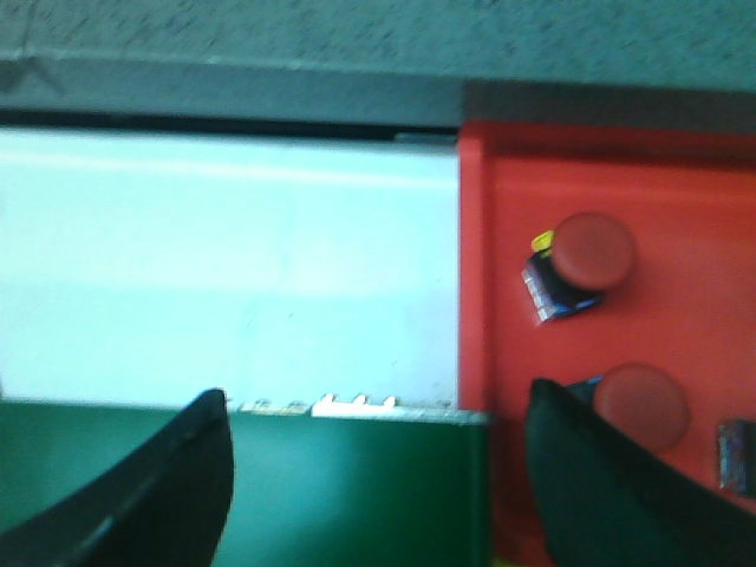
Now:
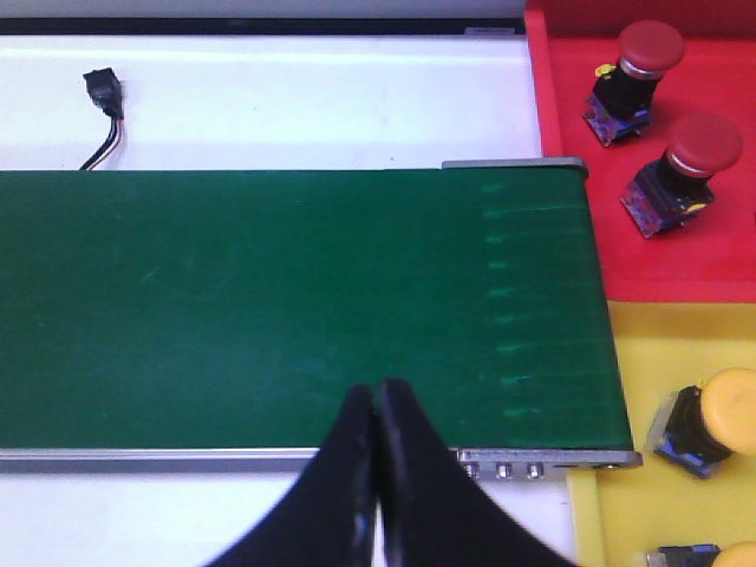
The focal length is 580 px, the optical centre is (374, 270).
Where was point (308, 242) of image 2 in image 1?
hidden
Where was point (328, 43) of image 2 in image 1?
[229, 148]
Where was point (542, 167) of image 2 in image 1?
[434, 425]
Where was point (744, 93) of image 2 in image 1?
[727, 246]
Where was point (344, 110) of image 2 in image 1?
[239, 247]
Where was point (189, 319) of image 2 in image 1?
out of view
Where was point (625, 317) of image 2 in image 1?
out of view
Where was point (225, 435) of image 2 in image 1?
out of view
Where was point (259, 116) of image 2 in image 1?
[137, 252]
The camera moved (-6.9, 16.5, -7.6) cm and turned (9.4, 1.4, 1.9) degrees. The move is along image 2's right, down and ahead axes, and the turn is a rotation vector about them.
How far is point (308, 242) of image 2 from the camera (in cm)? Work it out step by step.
In image 1: hidden, so can't triangulate
Depth by eye ≈ 30.3 cm
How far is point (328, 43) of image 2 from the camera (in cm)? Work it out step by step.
In image 1: (229, 148)
Lens distortion: small
Without the rotation = (229, 148) rotated by (-9.4, -1.4, -1.9) degrees = (215, 249)
Parallax in y = 249 - 43 = 206 px
Pixels from centre = 249 - 270 = -21 px
Depth = (focal length · move down - pixels from centre · move ahead) / parallax = (580 · 16.5 - (-21) · (-7.6)) / 206 = (9570 - 159.6) / 206 = 9410.4 / 206 = 45.7 cm
